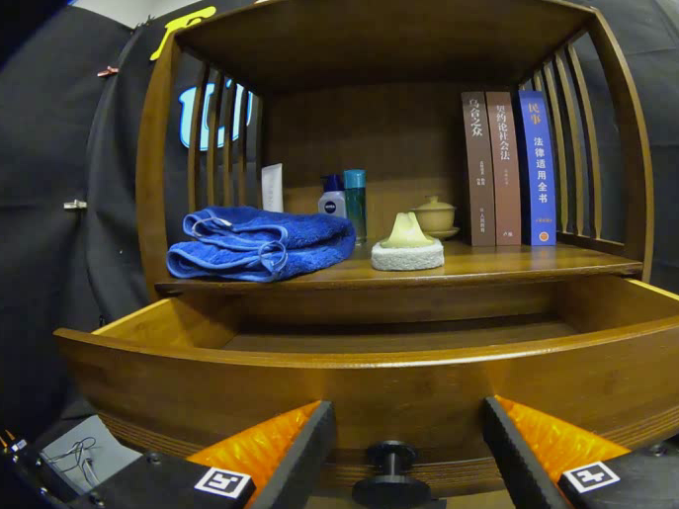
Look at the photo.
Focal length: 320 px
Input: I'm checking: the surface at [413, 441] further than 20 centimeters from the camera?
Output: no
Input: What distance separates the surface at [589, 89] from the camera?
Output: 66.4 centimeters
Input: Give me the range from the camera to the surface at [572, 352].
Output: 11.1 centimeters
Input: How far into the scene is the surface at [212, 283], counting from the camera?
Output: 30.6 centimeters
